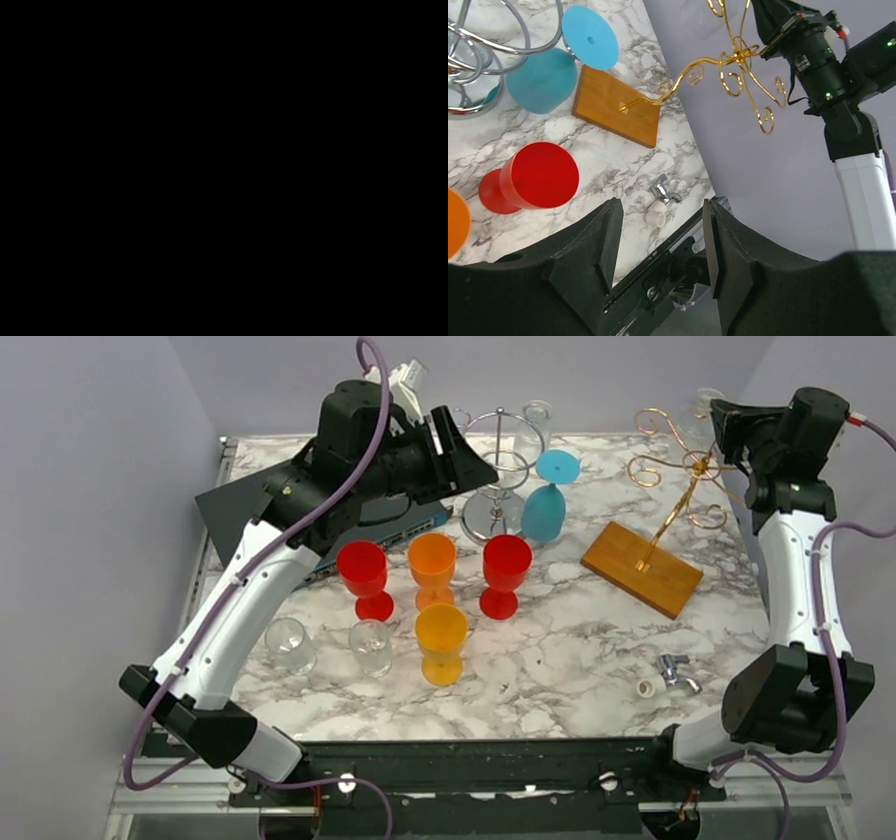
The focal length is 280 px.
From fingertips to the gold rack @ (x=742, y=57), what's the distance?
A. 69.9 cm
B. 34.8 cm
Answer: B. 34.8 cm
